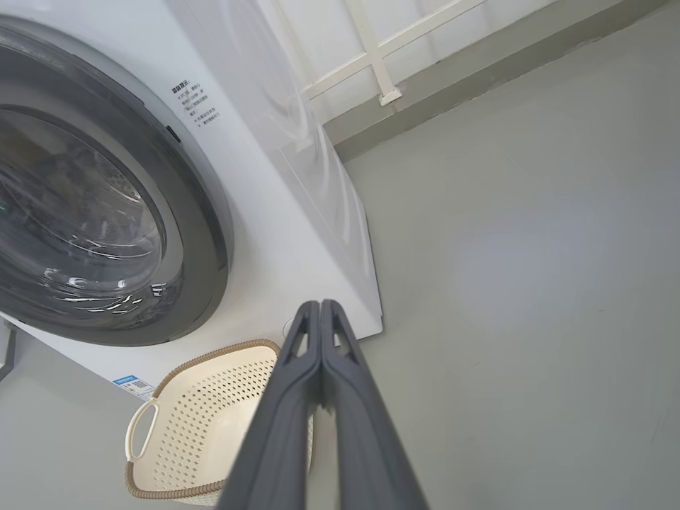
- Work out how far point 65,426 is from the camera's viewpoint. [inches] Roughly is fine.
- It's 34in away.
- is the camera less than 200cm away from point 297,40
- Yes.
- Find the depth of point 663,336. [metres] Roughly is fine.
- Close to 0.43m.
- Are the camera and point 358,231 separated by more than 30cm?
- Yes.
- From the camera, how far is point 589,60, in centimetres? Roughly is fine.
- Approximately 93cm.
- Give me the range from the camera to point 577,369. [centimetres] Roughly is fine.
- The camera is 44cm from point 577,369.
